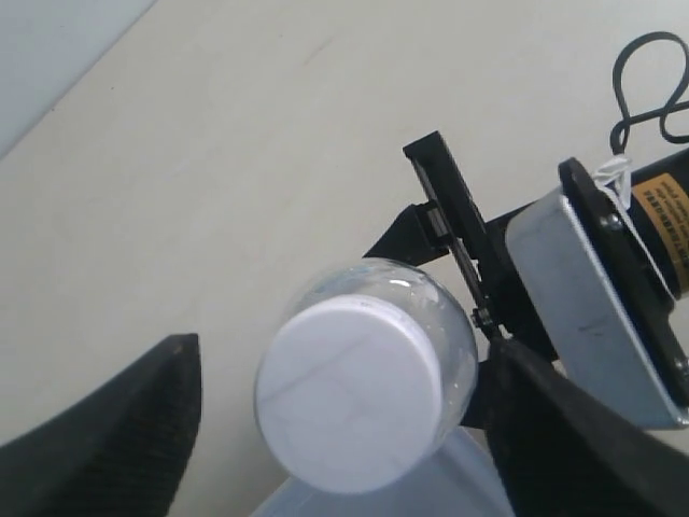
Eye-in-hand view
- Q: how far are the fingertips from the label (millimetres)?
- 137 millimetres
